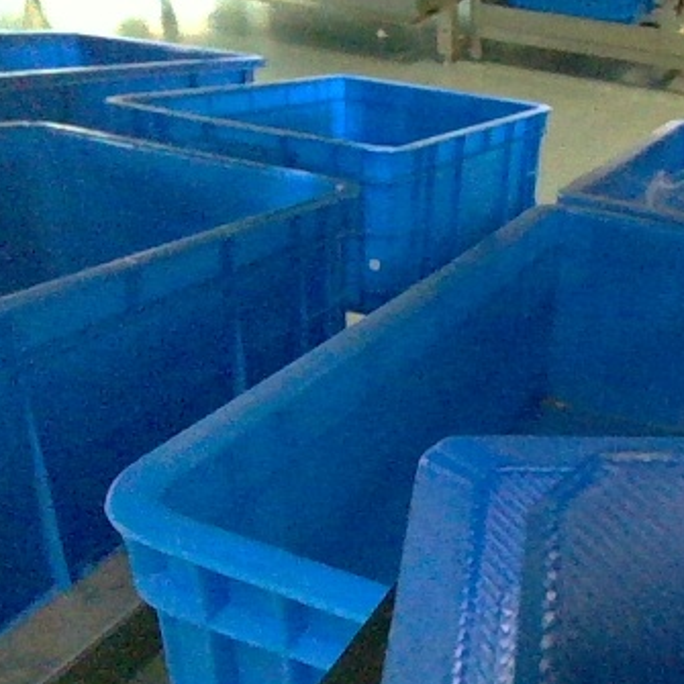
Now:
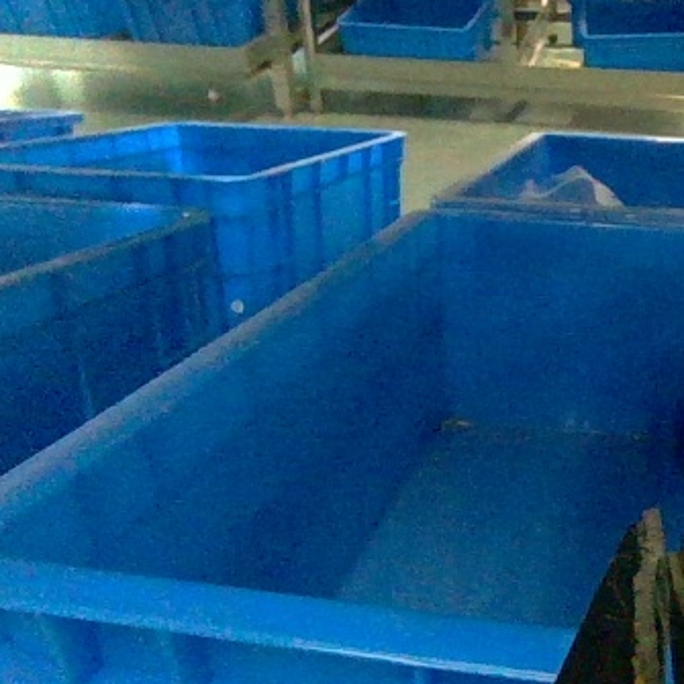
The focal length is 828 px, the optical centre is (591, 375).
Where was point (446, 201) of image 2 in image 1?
[572, 196]
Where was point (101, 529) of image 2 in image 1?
[239, 487]
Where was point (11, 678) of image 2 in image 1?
[163, 599]
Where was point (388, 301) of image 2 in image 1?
[505, 291]
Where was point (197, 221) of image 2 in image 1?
[347, 196]
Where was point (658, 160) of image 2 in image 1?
out of view
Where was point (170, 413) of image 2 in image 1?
[303, 394]
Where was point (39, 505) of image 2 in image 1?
[197, 466]
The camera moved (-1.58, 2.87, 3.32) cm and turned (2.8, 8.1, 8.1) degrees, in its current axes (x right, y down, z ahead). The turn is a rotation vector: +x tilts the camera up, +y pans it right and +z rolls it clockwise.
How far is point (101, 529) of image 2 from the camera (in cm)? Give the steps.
Same point in image 1: (239, 487)
Lens distortion: small
Without the rotation = (239, 487) rotated by (-2.8, -8.1, -8.1) degrees = (112, 600)
Parallax in y = 600 - 529 = 71 px
Pixels from centre = 600 - 375 = 225 px
Depth = (focal length · move down - pixels from centre · move ahead) / parallax = (828 · 2.87 - 225 · 3.32) / 71 = (2376.36 - 747) / 71 = 1629.36 / 71 = 22.9 cm
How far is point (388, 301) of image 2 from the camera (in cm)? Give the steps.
Same point in image 1: (505, 291)
Lens distortion: small
Without the rotation = (505, 291) rotated by (-2.8, -8.1, -8.1) degrees = (376, 352)
Parallax in y = 352 - 301 = 51 px
Pixels from centre = 352 - 375 = -23 px
Depth = (focal length · move down - pixels from centre · move ahead) / parallax = (828 · 2.87 - (-23) · 3.32) / 51 = (2376.36 - (-76.36)) / 51 = 2452.72 / 51 = 48.1 cm
